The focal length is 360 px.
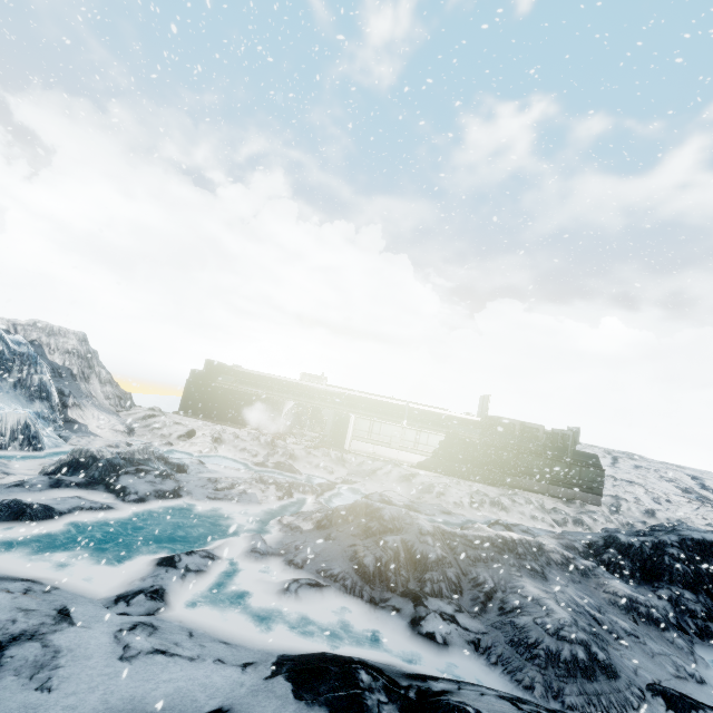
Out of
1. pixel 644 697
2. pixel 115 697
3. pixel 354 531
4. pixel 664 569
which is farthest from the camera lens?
pixel 664 569

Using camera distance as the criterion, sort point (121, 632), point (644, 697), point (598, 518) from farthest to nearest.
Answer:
point (598, 518)
point (644, 697)
point (121, 632)

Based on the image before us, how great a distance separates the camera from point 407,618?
840 cm

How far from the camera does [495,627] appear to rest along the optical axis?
838cm

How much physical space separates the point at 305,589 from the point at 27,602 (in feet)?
17.6

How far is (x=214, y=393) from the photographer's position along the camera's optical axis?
1139 inches

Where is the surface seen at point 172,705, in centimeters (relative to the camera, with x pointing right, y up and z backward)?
(-246, -465, -475)

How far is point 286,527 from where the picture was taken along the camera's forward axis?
40.3 feet

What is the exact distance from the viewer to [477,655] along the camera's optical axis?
25.3 feet

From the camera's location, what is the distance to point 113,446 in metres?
18.0

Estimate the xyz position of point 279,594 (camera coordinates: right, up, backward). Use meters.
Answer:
(-1.84, -5.64, -8.45)

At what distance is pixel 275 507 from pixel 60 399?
15373mm

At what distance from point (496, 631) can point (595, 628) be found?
9.69ft

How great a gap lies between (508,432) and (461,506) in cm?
1021

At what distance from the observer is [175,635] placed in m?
6.20

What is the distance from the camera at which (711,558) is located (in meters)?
13.2

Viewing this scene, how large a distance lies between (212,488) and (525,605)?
38.4 ft

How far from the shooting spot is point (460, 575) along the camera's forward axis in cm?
1002

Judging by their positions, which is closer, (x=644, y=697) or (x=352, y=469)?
(x=644, y=697)

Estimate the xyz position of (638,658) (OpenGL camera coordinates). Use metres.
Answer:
(6.80, -7.28, -8.58)

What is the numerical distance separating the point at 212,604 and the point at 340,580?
10.3 feet

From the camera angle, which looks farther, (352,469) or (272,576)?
(352,469)

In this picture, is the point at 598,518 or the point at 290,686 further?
the point at 598,518
